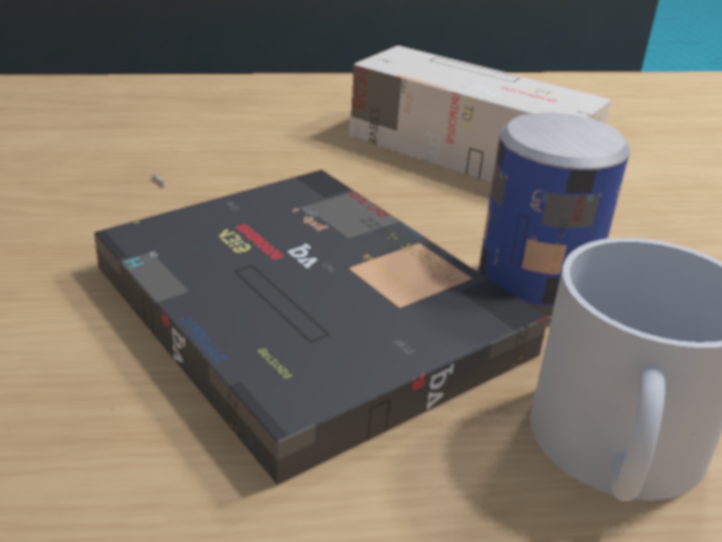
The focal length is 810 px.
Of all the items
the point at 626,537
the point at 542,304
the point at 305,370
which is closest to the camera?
the point at 626,537

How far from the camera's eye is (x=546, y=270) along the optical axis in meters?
0.485

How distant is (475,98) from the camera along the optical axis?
641 millimetres

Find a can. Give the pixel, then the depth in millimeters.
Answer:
(549, 201), 462 millimeters

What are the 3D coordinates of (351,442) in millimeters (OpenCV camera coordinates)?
(-5, 84, 402)

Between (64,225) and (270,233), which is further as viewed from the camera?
(64,225)

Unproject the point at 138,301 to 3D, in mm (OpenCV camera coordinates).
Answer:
(-132, 18, 474)

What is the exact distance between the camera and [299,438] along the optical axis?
1.229ft

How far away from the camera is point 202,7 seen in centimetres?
100.5

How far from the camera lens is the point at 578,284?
416 millimetres

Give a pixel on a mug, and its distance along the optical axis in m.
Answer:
(625, 360), 0.356 m

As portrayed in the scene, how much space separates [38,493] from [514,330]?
0.839 ft

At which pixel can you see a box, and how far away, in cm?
[313, 315], 44.9 cm

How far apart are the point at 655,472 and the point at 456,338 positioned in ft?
0.380

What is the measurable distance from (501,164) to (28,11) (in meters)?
0.749

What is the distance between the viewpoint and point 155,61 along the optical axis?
1033 mm

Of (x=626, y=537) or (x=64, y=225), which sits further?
(x=64, y=225)

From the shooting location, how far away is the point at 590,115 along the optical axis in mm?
622

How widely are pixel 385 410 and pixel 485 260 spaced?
0.147m

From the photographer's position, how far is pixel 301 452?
0.380 metres
